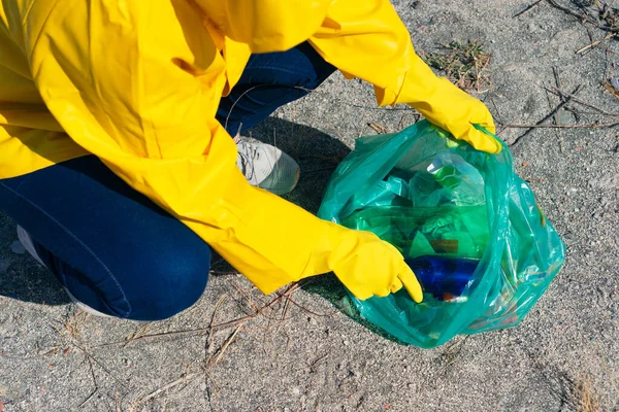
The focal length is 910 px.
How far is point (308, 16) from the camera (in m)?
1.145
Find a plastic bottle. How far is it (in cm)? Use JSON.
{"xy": [444, 275], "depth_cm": 166.4}
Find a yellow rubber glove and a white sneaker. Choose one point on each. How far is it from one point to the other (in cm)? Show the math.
Yellow rubber glove: pixel (368, 264), depth ≈ 152.0 cm
White sneaker: pixel (34, 254), depth ≈ 160.9 cm
Difference in the image plane ≈ 58.8 cm
Depth difference = 160.9 − 152.0 = 8.9 cm
Distance = √(difference in the image plane² + depth difference²) = √(58.8² + 8.9²) = 59.5 cm
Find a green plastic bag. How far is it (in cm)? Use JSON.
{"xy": [446, 224], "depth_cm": 175.4}
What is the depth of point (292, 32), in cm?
114.5
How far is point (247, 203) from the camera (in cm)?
141.6
